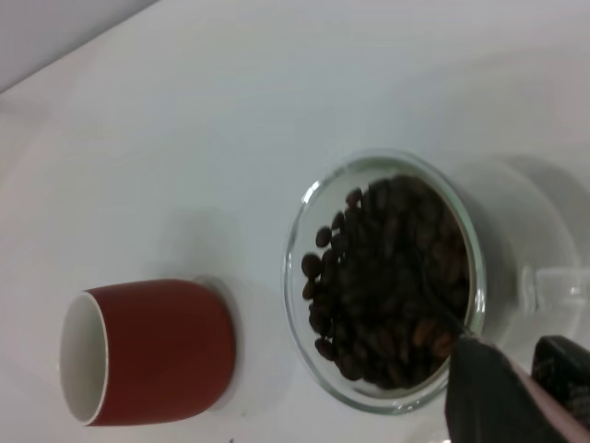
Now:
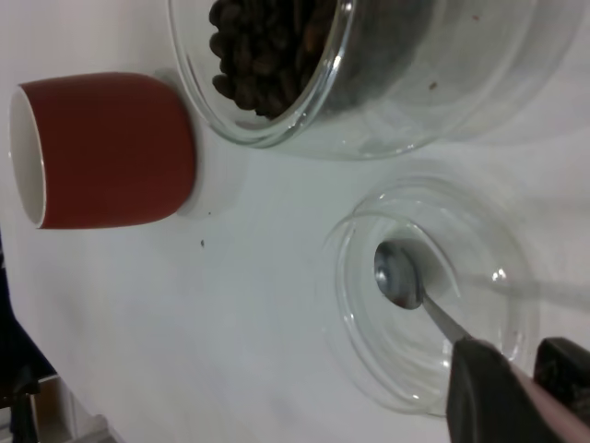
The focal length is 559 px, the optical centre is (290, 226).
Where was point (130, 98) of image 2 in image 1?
[185, 305]
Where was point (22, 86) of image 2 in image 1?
[90, 291]
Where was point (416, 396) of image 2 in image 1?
out of view
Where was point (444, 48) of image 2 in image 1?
[494, 319]
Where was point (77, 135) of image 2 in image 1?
[141, 341]
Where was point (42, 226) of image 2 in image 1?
[91, 424]
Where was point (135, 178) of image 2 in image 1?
[183, 380]
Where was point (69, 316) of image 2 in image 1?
out of view
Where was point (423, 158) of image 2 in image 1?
hidden
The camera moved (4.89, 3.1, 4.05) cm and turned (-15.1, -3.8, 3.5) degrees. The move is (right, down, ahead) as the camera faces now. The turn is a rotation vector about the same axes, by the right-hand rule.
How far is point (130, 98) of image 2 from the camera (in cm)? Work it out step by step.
Match in image 1: (185, 305)
Lens distortion: small
Without the rotation = (185, 305) rotated by (15.1, 3.8, -3.5) degrees = (224, 162)
Shift in x = 224 - 130 = 94 px
Pixels from centre = 224 - 290 = -66 px
Depth = (focal length × move right - pixels from centre × move ahead) / shift = (559 × 4.89 - (-66) × 4.05) / 94 = (2733.51 - (-267.3)) / 94 = 3000.81 / 94 = 31.9 cm
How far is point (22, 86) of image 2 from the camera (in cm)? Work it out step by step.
Match in image 1: (90, 291)
Lens distortion: small
Without the rotation = (90, 291) rotated by (15.1, 3.8, -3.5) degrees = (131, 154)
Shift in x = 131 - 22 = 109 px
Pixels from centre = 131 - 290 = -159 px
Depth = (focal length × move right - pixels from centre × move ahead) / shift = (559 × 4.89 - (-159) × 4.05) / 109 = (2733.51 - (-643.95)) / 109 = 3377.46 / 109 = 31.0 cm
